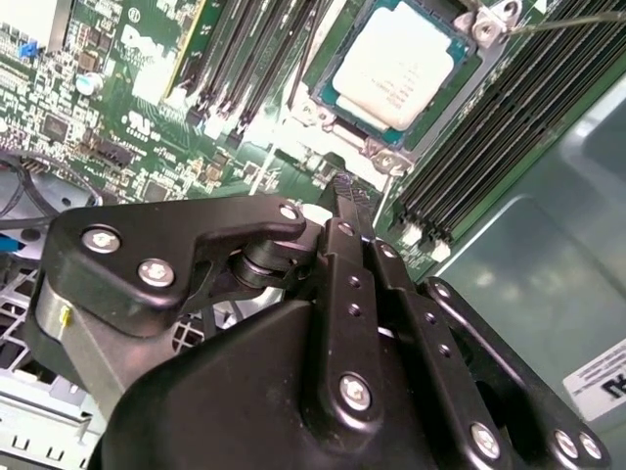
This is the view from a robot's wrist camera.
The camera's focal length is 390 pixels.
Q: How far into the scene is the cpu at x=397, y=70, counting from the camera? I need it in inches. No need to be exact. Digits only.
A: 7
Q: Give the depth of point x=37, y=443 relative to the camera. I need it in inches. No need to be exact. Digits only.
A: 8
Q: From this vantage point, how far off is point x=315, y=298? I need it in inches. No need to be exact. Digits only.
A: 4
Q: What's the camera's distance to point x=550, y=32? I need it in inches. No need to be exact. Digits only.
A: 7
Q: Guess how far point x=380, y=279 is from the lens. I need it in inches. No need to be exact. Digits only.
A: 4
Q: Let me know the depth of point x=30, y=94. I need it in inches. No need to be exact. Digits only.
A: 8
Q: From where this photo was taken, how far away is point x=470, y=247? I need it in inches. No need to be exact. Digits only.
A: 9
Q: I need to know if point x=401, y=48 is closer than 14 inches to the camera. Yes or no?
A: Yes.
